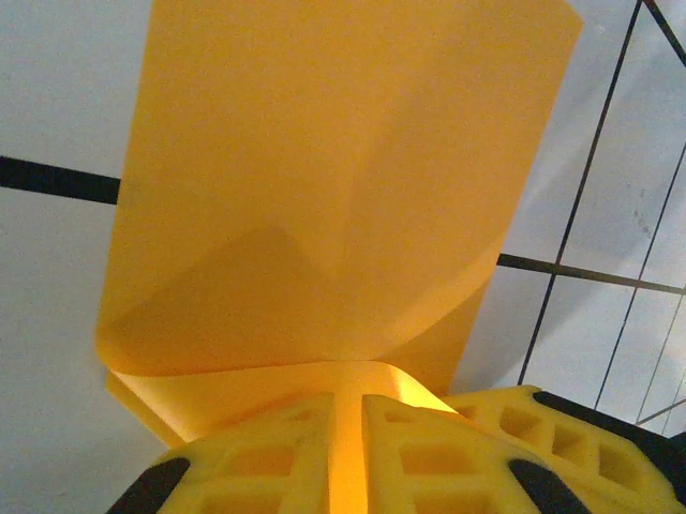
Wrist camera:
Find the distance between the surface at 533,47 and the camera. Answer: That's 4.6 inches.
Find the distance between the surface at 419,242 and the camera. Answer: That's 4.3 inches.
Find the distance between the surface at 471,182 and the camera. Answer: That's 4.5 inches.
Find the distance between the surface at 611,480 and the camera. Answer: That's 4.3 inches.
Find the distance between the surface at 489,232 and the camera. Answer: That's 5.0 inches.
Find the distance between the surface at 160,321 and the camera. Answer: That's 2.9 inches.
